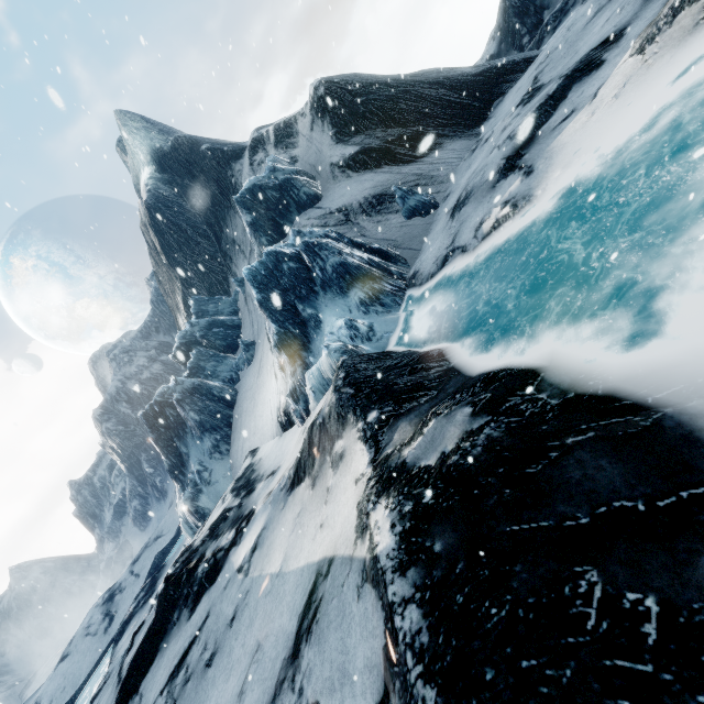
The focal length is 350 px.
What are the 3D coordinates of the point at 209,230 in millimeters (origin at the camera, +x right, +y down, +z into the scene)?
(-14442, -12323, 35688)

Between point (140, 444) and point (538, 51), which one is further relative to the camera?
point (140, 444)

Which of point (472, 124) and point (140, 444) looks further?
point (140, 444)

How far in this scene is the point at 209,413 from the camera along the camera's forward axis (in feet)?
74.8

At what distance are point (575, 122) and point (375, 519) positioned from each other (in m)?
10.1

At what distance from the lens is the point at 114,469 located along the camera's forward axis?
240 ft

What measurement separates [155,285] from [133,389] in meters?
21.6

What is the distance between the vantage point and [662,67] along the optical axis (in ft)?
21.6

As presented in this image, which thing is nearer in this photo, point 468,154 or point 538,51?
point 468,154

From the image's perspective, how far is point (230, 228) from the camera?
111ft

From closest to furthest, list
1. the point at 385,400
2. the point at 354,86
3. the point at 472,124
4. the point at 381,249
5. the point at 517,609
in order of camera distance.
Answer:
the point at 517,609
the point at 385,400
the point at 381,249
the point at 472,124
the point at 354,86

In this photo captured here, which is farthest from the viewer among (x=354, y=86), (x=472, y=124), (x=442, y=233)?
(x=354, y=86)

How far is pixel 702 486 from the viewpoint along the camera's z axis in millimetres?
2330

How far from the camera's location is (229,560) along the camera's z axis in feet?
31.9

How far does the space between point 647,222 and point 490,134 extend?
40.4ft

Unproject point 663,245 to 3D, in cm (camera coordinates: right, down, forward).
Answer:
(389, -133, 439)

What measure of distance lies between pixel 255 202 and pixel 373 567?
23.0 metres

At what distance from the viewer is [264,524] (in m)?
9.09

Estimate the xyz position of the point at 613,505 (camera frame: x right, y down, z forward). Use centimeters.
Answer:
(190, 112, 256)

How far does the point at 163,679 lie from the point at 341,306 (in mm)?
11889

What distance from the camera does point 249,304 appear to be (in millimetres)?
29484

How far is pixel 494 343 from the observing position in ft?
20.5

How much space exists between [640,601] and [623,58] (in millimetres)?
11114
